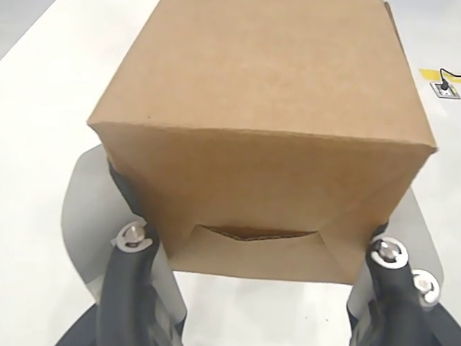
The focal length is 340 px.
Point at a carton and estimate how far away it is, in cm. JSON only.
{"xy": [261, 72], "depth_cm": 8.9}
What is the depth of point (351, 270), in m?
0.12
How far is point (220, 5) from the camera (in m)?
0.11
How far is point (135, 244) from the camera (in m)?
0.09
